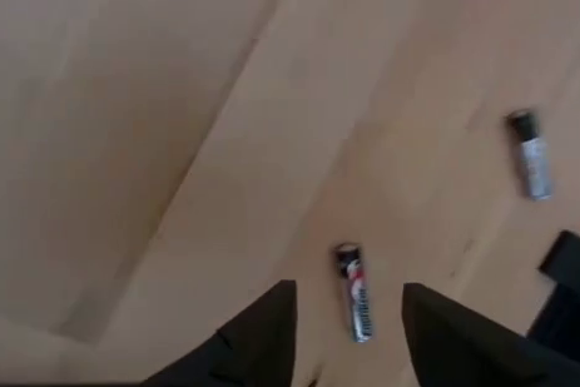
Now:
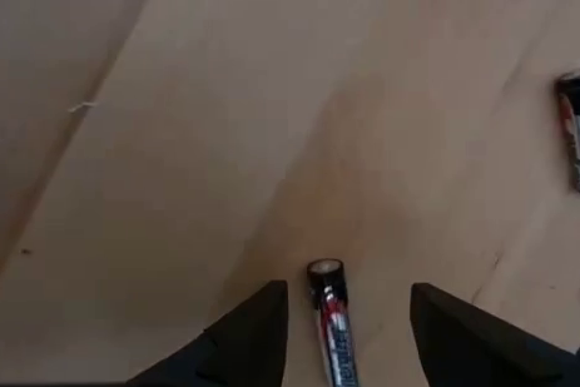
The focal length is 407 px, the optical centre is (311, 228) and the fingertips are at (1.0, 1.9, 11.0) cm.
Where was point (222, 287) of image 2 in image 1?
[277, 261]
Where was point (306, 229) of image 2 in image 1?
[332, 223]
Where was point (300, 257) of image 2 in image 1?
[328, 241]
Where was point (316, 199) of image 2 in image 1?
[339, 203]
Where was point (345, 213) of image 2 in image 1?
[358, 212]
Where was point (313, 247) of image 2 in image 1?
[337, 234]
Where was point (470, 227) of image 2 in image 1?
[447, 221]
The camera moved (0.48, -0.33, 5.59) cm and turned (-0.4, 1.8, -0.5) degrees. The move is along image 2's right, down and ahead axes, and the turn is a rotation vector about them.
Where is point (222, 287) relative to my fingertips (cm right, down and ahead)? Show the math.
In image 1: (277, 261)
Lens distortion: small
Corrected for the turn = (277, 261) rotated by (0.4, -1.8, 0.5) degrees = (264, 258)
Disparity in x = 264 - 222 = 42 px
Pixels from centre = 264 - 311 = -47 px
Depth = (focal length * move right - pixels from centre * move ahead) / disparity = (407 * 0.48 - (-47) * 5.59) / 42 = (195.36 - (-262.73)) / 42 = 458.09 / 42 = 10.9 cm
Right of the camera = (x - centre x) * depth / focal length = (222 - 311) * 10.9 / 407 = -2.4 cm
Down from the camera = (y - centre y) * depth / focal length = (287 - 228) * 10.9 / 407 = 1.6 cm
Offset = (right, down, depth) - fingertips = (-2.4, 1.6, 10.9) - (1.0, 1.9, 11.0) = (-3.4, -0.3, -0.1) cm
Between the fingers? maybe
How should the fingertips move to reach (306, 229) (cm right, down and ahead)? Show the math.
In image 1: (332, 223)
Lens distortion: small
Corrected for the turn = (332, 223) rotated by (0.4, -1.8, 0.5) degrees = (319, 220)
Disparity in x = 319 - 306 = 13 px
Pixels from centre = 319 - 311 = 8 px
Depth = (focal length * move right - pixels from centre * move ahead) / disparity = (407 * 0.48 - 8 * 5.59) / 13 = (195.36 - 44.72) / 13 = 150.64 / 13 = 11.6 cm
Right of the camera = (x - centre x) * depth / focal length = (306 - 311) * 11.6 / 407 = -0.1 cm
Down from the camera = (y - centre y) * depth / focal length = (229 - 228) * 11.6 / 407 = 0.0 cm
Offset = (right, down, depth) - fingertips = (-0.1, 0.0, 11.6) - (1.0, 1.9, 11.0) = (-1.1, -1.9, 0.6) cm
Between the fingers? maybe
